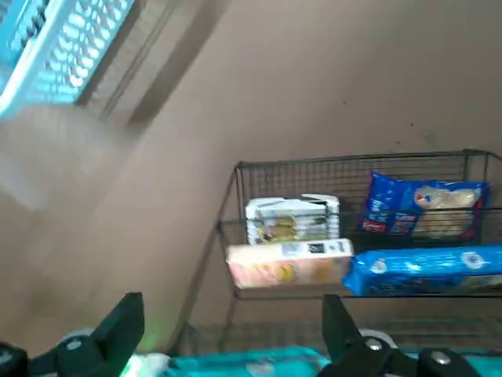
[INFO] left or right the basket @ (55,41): left
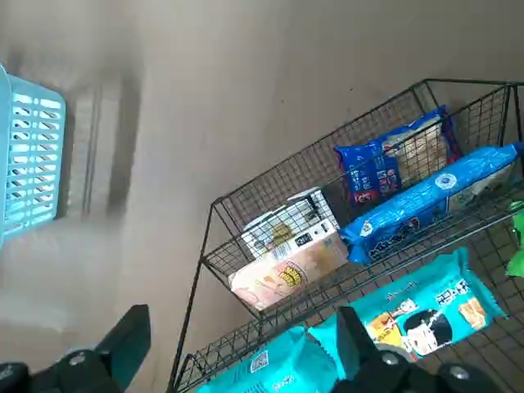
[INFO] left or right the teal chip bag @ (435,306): right
